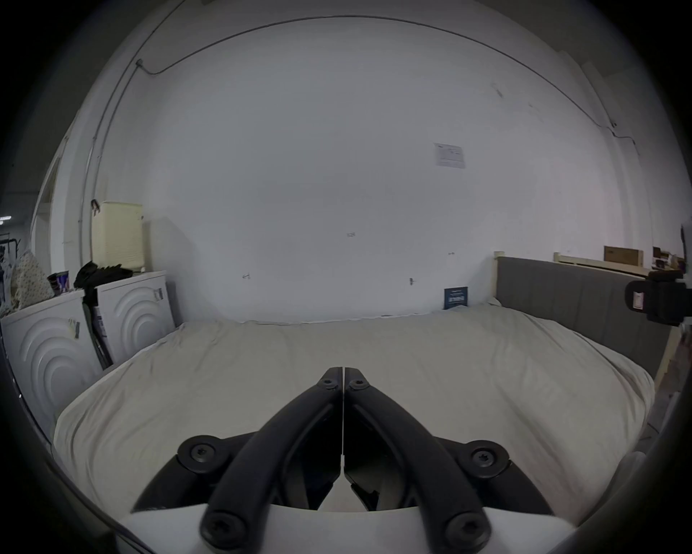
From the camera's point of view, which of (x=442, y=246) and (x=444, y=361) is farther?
(x=442, y=246)

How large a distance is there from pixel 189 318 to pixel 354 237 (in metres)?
1.285

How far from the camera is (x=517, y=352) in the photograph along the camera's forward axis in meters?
0.534

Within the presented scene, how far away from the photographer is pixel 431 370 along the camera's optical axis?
0.566 metres

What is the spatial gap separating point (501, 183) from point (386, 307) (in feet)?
3.997

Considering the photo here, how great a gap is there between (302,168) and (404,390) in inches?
45.97

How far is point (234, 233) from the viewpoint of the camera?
1.106 metres

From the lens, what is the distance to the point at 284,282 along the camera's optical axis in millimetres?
1156

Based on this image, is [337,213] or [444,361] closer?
[444,361]

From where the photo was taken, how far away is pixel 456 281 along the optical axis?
1180mm

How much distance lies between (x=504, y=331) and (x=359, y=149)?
120.8cm

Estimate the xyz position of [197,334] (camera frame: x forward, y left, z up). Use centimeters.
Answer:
(85.0, 76.2, -29.0)

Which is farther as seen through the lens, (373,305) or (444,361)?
(373,305)

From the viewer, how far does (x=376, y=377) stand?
0.565 metres

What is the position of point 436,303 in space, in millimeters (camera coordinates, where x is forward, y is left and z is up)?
(1195, -562, -159)

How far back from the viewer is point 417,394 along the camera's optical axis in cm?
47.0

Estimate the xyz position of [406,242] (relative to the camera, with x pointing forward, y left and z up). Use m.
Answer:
(1.141, -0.348, 0.202)

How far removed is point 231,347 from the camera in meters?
0.751

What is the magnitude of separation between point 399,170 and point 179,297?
66.93 inches

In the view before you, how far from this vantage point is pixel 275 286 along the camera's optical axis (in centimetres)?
115.8

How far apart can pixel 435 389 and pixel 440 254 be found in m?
0.878
